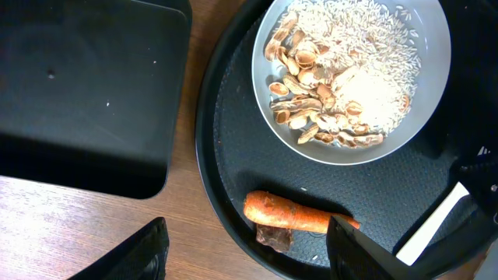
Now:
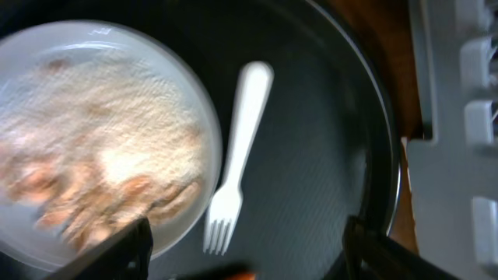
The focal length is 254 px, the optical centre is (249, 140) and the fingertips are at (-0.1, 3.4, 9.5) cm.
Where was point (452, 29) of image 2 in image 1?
out of view
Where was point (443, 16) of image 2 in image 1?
out of view
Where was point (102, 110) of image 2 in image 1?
[373, 44]
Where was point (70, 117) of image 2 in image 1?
[354, 34]
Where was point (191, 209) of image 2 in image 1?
[363, 151]
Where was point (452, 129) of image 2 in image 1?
out of view
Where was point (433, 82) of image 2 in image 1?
out of view
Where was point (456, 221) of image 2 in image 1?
out of view
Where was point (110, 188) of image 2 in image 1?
[339, 97]
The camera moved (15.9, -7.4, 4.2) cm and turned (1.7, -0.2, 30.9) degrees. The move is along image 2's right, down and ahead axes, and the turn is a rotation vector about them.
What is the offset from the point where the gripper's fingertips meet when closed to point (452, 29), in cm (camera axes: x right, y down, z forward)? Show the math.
In image 1: out of view, so can't triangulate
Depth by eye ≈ 17.8 cm
Right of the camera ≈ 14.5 cm
Down from the camera ≈ -7.9 cm
From the fingertips = (right, down, depth) − fingertips = (14.5, -7.9, 17.8) − (-0.1, 3.4, 9.5) = (14.6, -11.3, 8.3) cm
If I closed now, would that point be between the fingertips? no
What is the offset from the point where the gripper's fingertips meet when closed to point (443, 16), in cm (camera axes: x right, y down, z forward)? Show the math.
In image 1: out of view, so can't triangulate
Depth by eye ≈ 18.2 cm
Right of the camera ≈ 14.1 cm
Down from the camera ≈ -9.0 cm
From the fingertips = (right, down, depth) − fingertips = (14.1, -9.0, 18.2) − (-0.1, 3.4, 9.5) = (14.2, -12.4, 8.7) cm
If I closed now, would that point be between the fingertips? no
